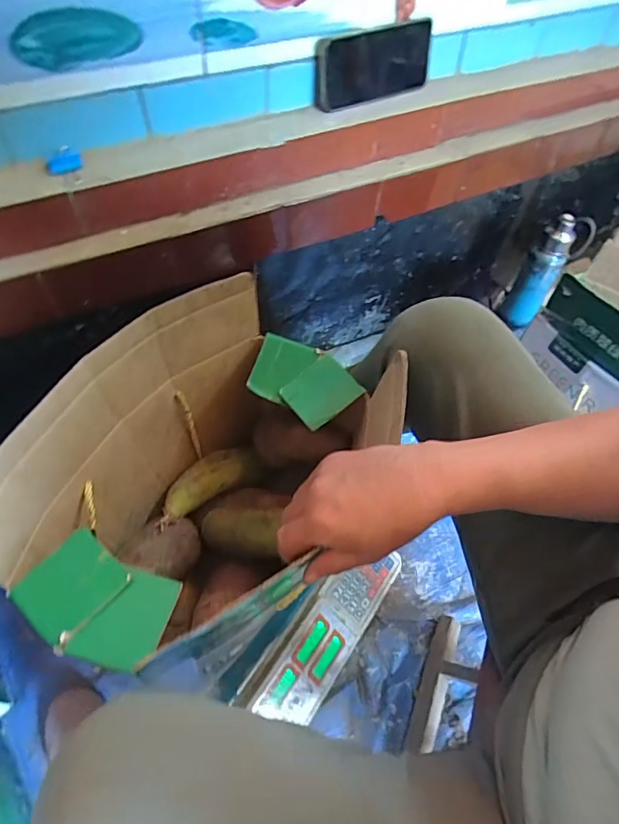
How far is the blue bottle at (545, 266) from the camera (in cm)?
97.9
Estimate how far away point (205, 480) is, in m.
0.605
